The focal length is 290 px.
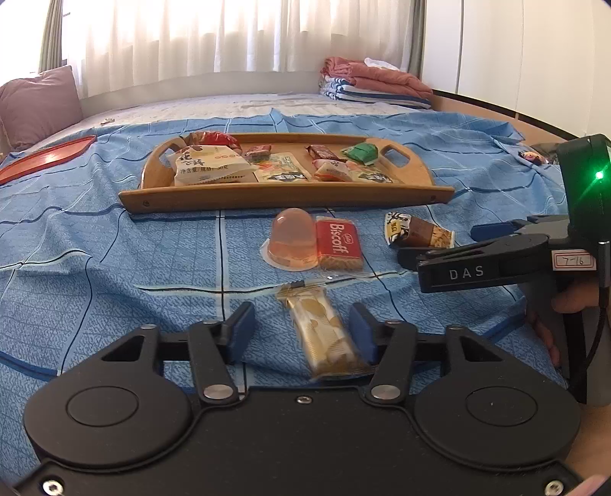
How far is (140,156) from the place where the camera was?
1.359ft

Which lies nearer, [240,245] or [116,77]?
[240,245]

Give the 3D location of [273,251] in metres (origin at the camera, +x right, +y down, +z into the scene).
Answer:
(-0.023, 0.008, 0.212)

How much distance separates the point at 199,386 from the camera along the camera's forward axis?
2.39 inches

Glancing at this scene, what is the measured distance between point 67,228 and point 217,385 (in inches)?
10.52

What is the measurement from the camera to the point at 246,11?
47.63 inches

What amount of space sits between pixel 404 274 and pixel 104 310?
0.213 m

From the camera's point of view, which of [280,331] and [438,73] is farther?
[438,73]

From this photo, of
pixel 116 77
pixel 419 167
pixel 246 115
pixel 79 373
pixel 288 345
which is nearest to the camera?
pixel 79 373

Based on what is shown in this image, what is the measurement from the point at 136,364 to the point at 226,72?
1734 mm

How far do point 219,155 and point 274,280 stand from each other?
8.03 inches

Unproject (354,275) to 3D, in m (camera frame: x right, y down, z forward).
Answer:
(0.036, 0.025, 0.200)

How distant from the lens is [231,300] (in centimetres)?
17.2

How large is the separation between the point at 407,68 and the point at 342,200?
185.7cm

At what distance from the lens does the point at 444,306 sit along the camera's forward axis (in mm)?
174

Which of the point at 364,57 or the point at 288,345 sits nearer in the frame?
the point at 288,345

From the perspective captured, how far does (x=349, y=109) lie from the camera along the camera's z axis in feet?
3.438

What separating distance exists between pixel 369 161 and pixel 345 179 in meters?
0.106

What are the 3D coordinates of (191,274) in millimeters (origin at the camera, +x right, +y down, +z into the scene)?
(-79, 23, 187)

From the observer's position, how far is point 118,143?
1.679 ft

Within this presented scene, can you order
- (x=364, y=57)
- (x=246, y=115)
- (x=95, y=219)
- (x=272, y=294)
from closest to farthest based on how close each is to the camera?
(x=272, y=294) → (x=95, y=219) → (x=246, y=115) → (x=364, y=57)

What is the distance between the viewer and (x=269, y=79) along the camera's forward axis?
1.500m

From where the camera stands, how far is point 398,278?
0.199 m
